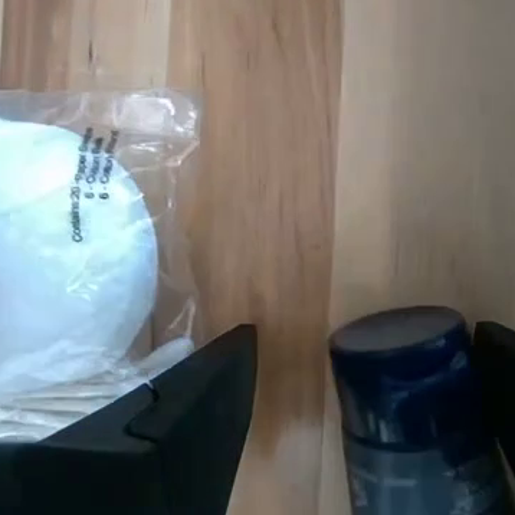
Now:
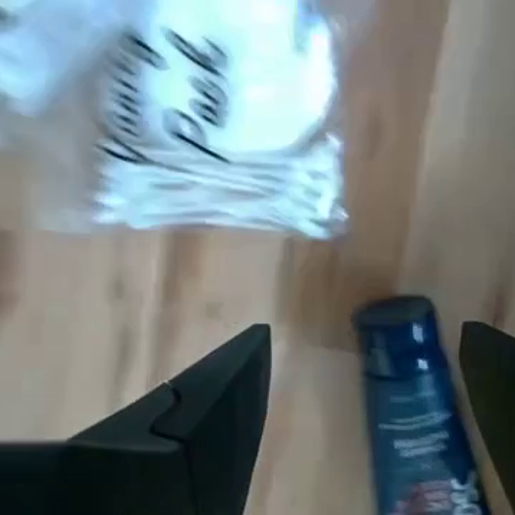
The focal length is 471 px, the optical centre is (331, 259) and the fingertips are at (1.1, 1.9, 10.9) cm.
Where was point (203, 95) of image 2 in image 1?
out of view
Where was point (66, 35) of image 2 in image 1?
out of view
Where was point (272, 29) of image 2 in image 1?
[32, 210]
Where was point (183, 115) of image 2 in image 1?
out of view
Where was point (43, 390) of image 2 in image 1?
out of view
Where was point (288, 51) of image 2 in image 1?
[61, 237]
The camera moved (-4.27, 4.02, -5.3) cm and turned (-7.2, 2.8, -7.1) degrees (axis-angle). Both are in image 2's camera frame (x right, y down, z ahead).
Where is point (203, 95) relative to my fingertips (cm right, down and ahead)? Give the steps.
In image 1: out of view, so can't triangulate
Depth by eye ≈ 14.1 cm
Right of the camera = (x − centre x) × depth / focal length = (203 − 331) × 14.1 / 471 = -3.8 cm
Down from the camera = (y − centre y) × depth / focal length = (95 − 259) × 14.1 / 471 = -4.9 cm
From the fingertips = (right, down, depth) − fingertips = (-3.8, -4.9, 14.1) − (1.1, 1.9, 10.9) = (-4.9, -6.8, 3.2) cm
Is that point where the fingertips would close? no
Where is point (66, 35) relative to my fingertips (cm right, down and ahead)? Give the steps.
In image 1: out of view, so can't triangulate
Depth by eye ≈ 15.2 cm
Right of the camera ≈ -8.7 cm
Down from the camera ≈ -7.3 cm
From the fingertips = (right, down, depth) − fingertips = (-8.7, -7.3, 15.2) − (1.1, 1.9, 10.9) = (-9.8, -9.2, 4.3) cm
Is that point where the fingertips would close? no
